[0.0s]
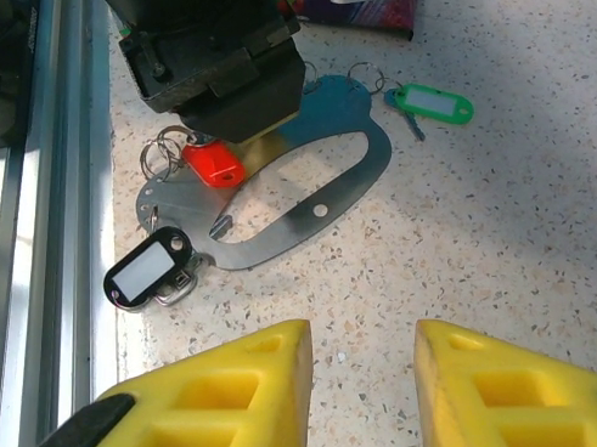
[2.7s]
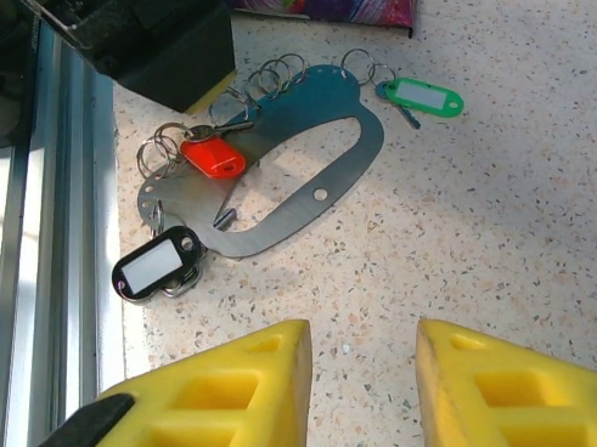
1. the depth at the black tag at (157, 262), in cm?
Approx. 22.4cm
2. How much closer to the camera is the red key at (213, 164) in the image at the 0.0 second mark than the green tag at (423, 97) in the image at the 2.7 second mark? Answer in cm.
4.9cm
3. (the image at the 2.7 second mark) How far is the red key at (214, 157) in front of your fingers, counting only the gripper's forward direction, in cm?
Approx. 16.0cm
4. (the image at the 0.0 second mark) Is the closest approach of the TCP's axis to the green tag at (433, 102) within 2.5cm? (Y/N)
N
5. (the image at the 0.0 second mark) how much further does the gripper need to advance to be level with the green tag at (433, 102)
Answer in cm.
Approx. 21.1cm
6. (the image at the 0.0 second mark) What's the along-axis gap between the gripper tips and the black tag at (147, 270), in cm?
Approx. 11.6cm
